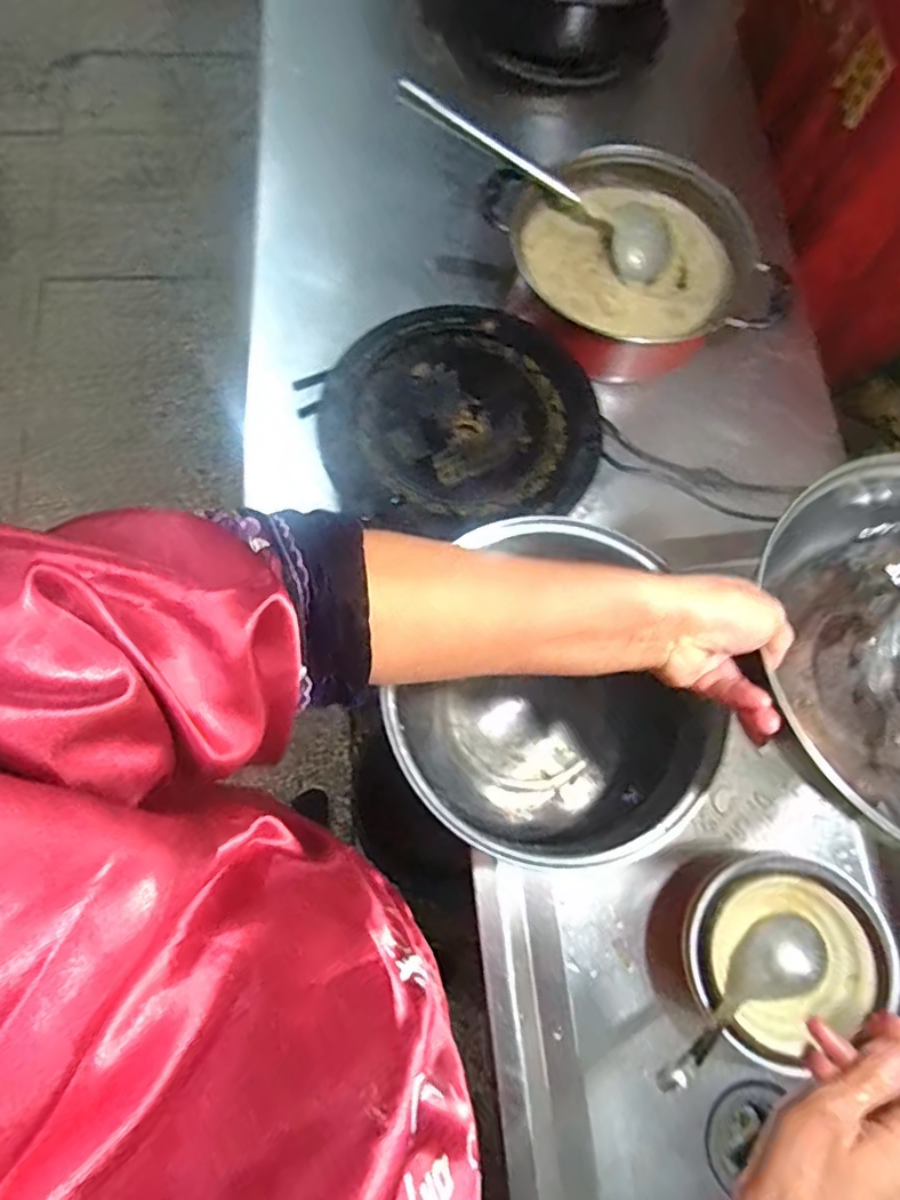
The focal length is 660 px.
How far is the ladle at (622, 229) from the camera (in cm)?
72.4
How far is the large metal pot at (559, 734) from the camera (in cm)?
53.9
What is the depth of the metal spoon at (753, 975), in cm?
62.1
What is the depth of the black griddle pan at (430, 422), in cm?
66.6
